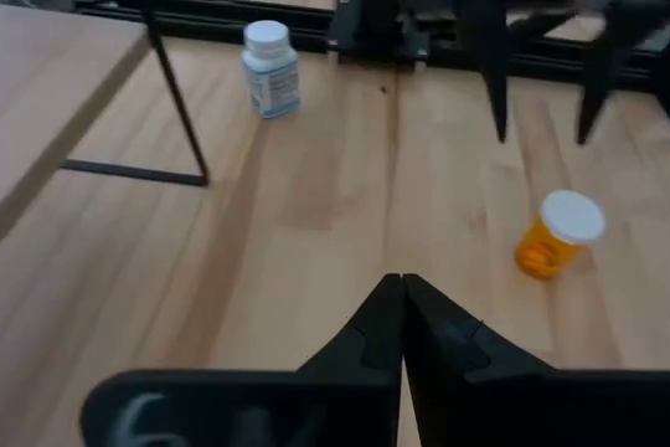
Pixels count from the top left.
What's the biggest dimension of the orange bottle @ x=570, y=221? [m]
My estimate is 0.073 metres.

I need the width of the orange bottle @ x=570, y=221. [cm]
I'd put it at 3.7 centimetres.

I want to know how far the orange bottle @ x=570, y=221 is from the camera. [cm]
Close to 28.6 centimetres.

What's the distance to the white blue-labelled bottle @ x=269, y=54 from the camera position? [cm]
I'd estimate 37.2 centimetres.

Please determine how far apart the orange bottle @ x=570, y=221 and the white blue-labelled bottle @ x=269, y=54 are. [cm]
I'd say 29.7 centimetres.

